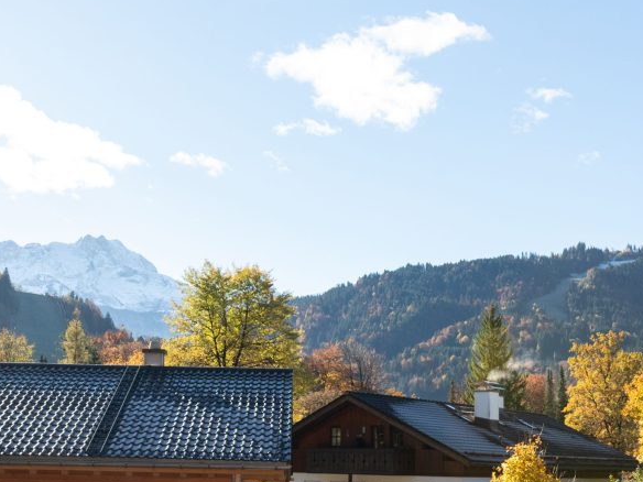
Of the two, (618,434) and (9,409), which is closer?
(9,409)

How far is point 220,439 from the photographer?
2153 cm

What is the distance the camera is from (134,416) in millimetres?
22790

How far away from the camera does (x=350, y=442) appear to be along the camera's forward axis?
39.6 metres

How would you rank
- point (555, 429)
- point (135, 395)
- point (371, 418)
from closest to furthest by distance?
point (135, 395) < point (371, 418) < point (555, 429)

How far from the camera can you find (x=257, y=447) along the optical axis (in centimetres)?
2127

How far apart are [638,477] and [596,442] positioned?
10684 mm

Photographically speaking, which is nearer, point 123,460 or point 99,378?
point 123,460

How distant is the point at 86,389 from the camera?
24.4 metres

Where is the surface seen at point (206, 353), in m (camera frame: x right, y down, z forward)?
(-7.13, 6.99, 56.85)

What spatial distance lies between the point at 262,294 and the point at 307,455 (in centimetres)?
1983

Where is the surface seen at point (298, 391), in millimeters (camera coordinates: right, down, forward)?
(-1578, 10430, 63794)

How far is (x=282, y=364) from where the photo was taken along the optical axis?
185ft

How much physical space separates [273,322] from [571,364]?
25.9 meters

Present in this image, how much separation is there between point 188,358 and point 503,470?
31030mm

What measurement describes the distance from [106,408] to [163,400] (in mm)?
1556

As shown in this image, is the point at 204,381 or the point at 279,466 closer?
the point at 279,466

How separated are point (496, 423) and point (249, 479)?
79.2ft

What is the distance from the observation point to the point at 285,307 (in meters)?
59.0

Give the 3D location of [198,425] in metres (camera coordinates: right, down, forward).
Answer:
(-2.99, 4.49, 22.29)

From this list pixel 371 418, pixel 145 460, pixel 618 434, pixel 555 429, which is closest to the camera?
pixel 145 460

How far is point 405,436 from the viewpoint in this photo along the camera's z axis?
3798 centimetres

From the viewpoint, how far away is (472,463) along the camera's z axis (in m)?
35.5
